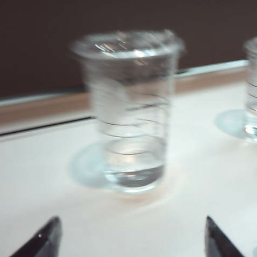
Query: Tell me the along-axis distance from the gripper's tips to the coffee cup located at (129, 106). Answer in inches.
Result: 4.9 in
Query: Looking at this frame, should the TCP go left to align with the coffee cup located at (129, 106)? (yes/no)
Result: Yes
